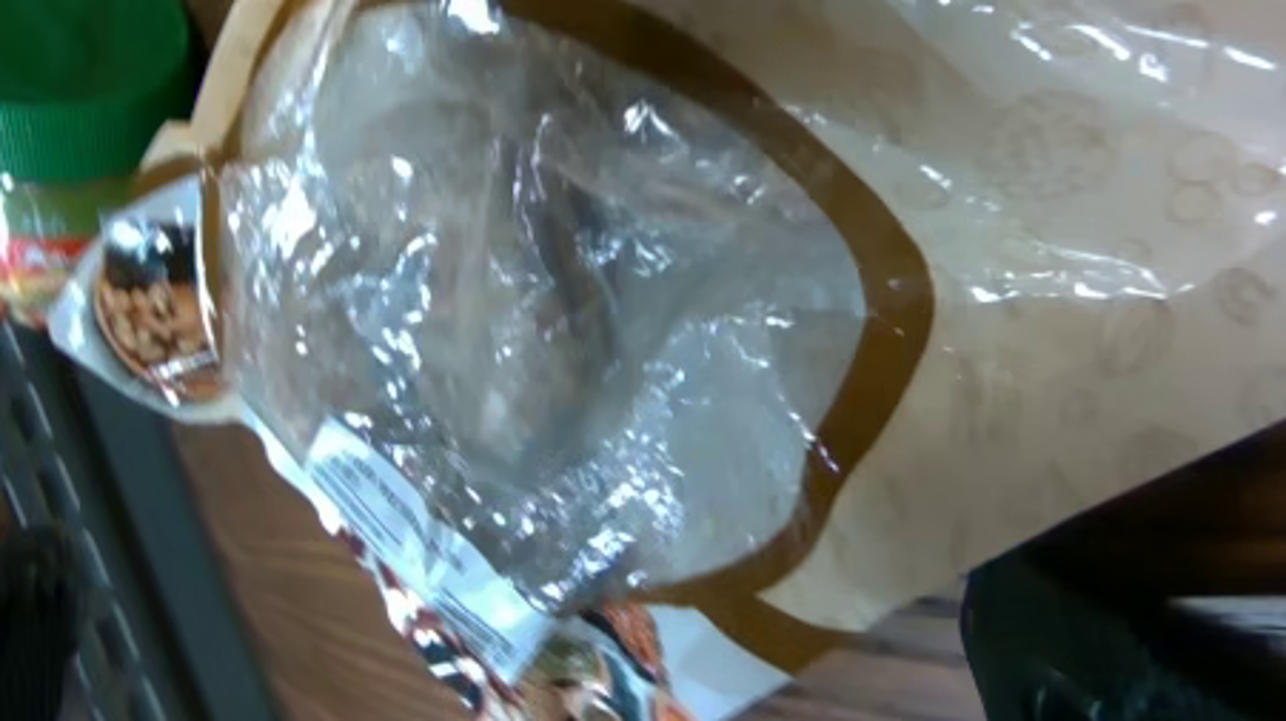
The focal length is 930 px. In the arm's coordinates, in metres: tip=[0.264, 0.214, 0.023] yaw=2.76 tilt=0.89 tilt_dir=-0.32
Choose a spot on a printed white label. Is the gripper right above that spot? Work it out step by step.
Printed white label: at (417, 545)
Going straight down, the gripper lands at: (677, 475)
Gap right in the picture ~ -0.042 m
Gap up in the picture ~ -0.038 m
Picture right, in the arm's axes = (cos(yaw), sin(yaw)) = (cos(2.76), sin(2.76)) = (-0.928, 0.372)
Picture up, in the arm's axes = (-sin(yaw), cos(yaw)) = (-0.372, -0.928)
Move = gap right * picture right + gap up * picture up = -0.042 * (-0.928, 0.372) + (-0.038) * (-0.372, -0.928) = (0.053, 0.020) m
Goal = tip + move = (0.264, 0.214) + (0.053, 0.020) = (0.317, 0.234) m
Length of the move = sqrt(0.053**2 + 0.020**2) = 0.057 m
Lined up (within 0.02 m)? 0.057 >= 0.02, so no
